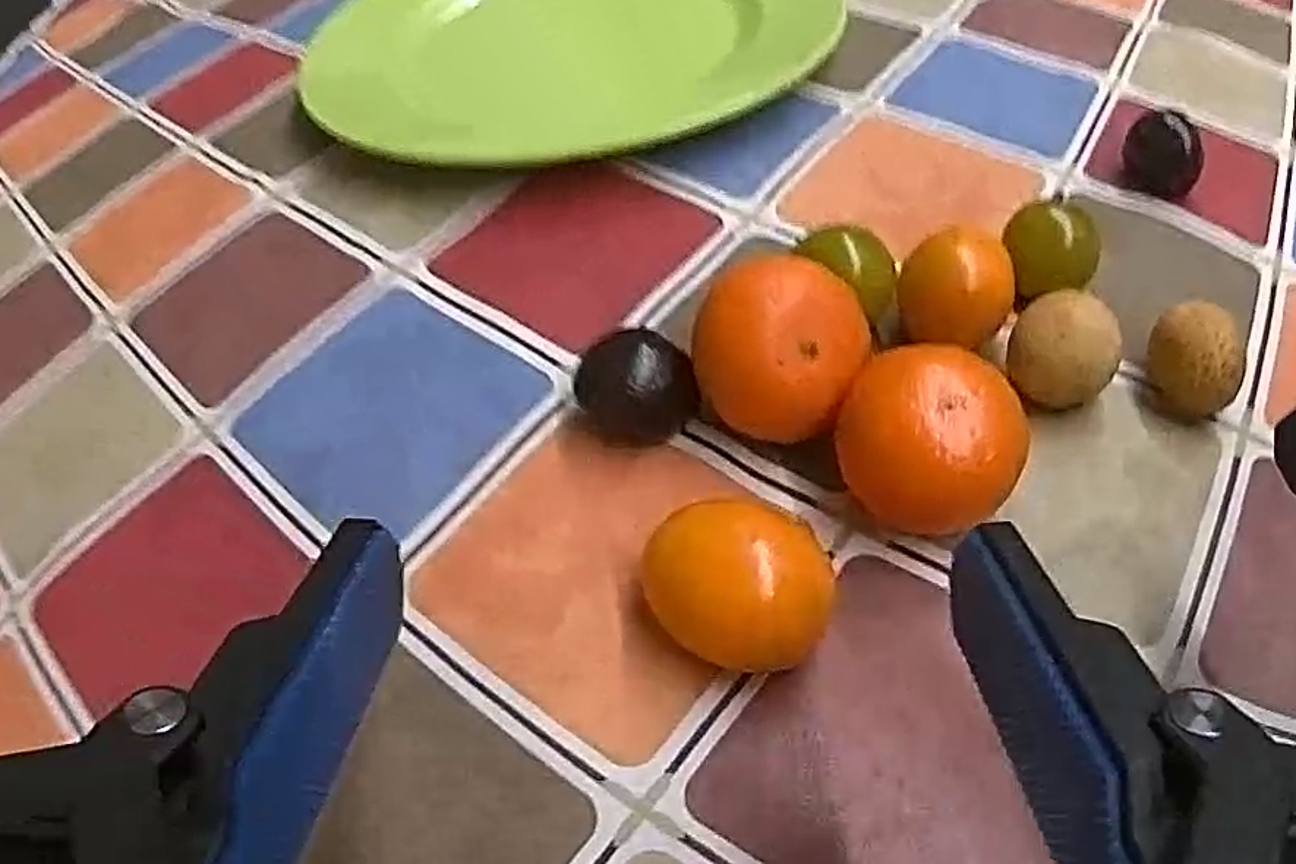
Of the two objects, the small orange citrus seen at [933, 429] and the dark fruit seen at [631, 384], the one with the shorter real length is the dark fruit.
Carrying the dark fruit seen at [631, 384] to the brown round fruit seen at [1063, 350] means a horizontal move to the right in the frame.
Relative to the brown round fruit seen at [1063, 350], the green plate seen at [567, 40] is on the left in the image.
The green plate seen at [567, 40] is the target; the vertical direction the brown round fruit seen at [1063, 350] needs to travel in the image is up.
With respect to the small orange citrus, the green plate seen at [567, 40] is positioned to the left in the frame.
